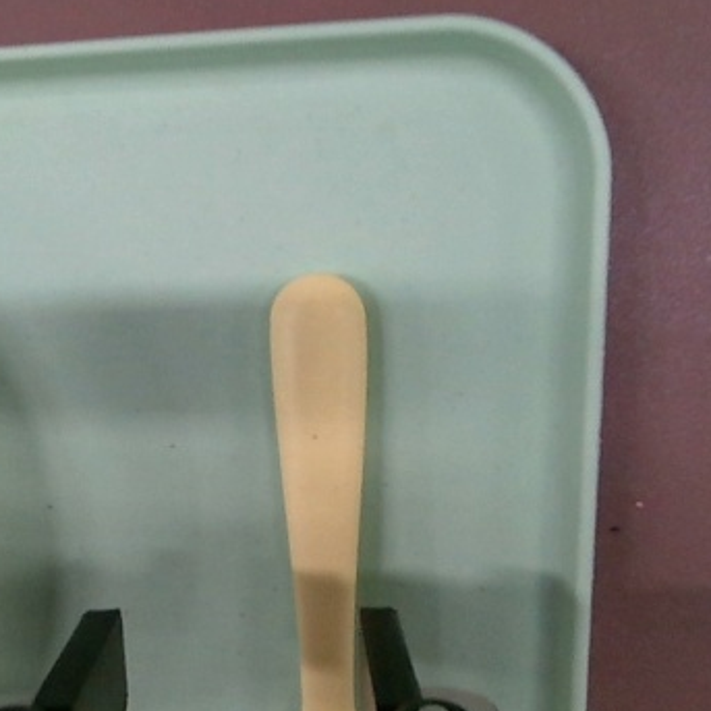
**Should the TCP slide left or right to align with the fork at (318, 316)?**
Right.

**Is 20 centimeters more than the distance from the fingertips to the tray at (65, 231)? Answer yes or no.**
Yes.

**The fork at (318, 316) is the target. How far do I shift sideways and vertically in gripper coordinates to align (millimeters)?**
17 millimeters to the right, 67 millimeters up.

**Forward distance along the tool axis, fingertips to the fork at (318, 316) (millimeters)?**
26 millimeters.

